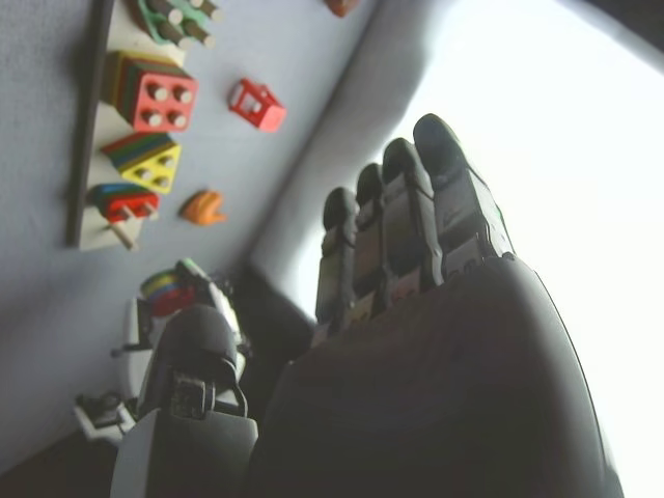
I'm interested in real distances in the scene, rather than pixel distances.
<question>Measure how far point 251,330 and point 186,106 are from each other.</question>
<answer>0.614 meters</answer>
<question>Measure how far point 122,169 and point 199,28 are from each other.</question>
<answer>0.115 meters</answer>
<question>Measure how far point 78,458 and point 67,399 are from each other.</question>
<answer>0.164 meters</answer>
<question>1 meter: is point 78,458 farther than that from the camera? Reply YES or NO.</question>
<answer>NO.</answer>
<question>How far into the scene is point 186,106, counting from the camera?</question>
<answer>It's roughly 0.214 meters from the lens.</answer>
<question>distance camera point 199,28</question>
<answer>Point 199,28 sits about 0.195 meters away.</answer>
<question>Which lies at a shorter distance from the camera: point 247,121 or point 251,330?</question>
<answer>point 247,121</answer>
